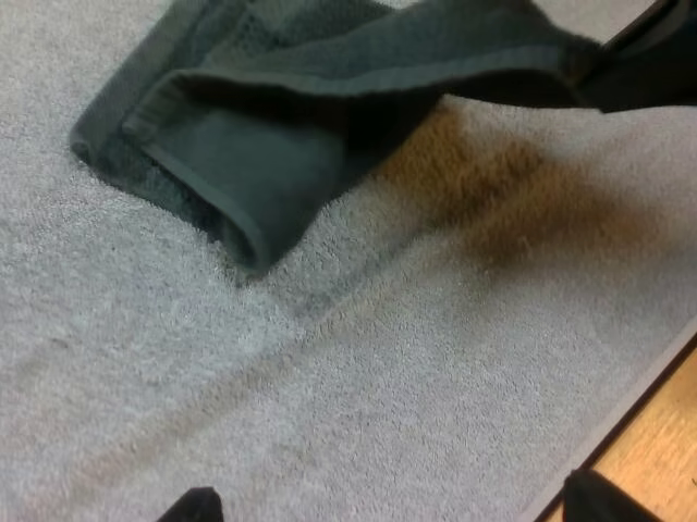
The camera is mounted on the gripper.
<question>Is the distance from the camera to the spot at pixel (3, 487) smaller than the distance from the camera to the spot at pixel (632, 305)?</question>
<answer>Yes</answer>
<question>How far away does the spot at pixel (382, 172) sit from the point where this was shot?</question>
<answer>387 mm</answer>
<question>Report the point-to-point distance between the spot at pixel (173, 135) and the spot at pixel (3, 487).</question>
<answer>177 mm</answer>
